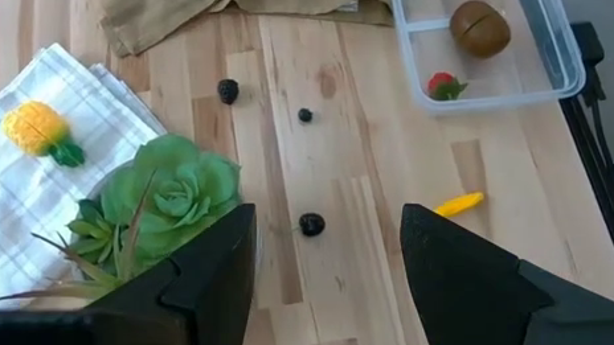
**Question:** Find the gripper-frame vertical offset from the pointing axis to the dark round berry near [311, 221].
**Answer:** 15 cm down

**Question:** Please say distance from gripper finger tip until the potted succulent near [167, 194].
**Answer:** Roughly 21 cm

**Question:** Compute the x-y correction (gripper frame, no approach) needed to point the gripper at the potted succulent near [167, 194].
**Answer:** 10 cm left / 7 cm down

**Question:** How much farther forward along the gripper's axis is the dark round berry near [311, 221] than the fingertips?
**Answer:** Roughly 28 cm

